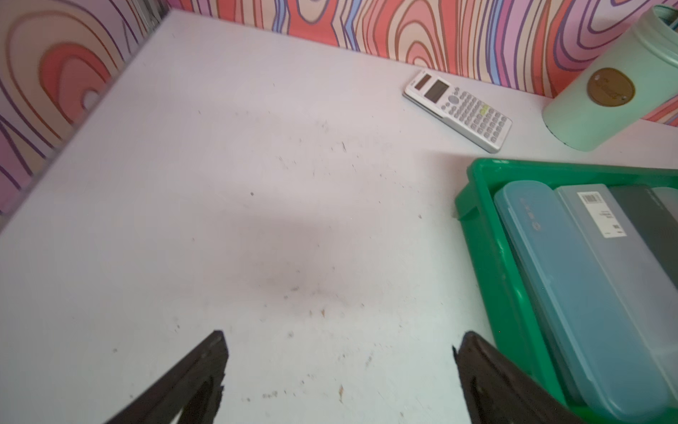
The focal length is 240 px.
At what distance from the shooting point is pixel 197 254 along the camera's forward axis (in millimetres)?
241

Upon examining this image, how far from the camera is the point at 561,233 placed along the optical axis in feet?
0.882

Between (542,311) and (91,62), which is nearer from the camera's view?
(542,311)

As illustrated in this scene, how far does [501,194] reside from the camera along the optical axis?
0.283 metres

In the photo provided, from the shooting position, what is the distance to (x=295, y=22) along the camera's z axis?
0.427m

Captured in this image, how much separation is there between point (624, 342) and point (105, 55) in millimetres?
707

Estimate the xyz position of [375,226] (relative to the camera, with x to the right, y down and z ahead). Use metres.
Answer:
(0.043, 0.015, 0.281)

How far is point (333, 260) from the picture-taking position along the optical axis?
257mm

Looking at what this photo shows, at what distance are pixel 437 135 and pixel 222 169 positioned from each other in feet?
1.004

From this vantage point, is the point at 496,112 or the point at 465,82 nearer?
the point at 496,112

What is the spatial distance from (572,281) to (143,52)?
61.1 centimetres

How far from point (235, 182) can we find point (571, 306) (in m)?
0.371

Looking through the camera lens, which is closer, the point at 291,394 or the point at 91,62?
the point at 291,394

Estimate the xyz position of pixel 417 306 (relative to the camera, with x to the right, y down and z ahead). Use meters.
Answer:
(0.082, 0.092, 0.249)

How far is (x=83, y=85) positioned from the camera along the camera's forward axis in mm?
327

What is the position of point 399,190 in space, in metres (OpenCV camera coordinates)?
(0.078, -0.026, 0.309)

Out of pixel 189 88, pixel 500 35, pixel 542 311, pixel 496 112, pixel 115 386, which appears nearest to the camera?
pixel 115 386

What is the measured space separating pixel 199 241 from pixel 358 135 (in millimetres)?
233

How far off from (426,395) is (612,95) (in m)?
0.456

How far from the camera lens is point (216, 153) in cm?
29.4

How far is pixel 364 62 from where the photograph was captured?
418 mm

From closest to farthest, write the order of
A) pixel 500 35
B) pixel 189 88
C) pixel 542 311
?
1. pixel 542 311
2. pixel 189 88
3. pixel 500 35

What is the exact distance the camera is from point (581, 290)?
24.3cm
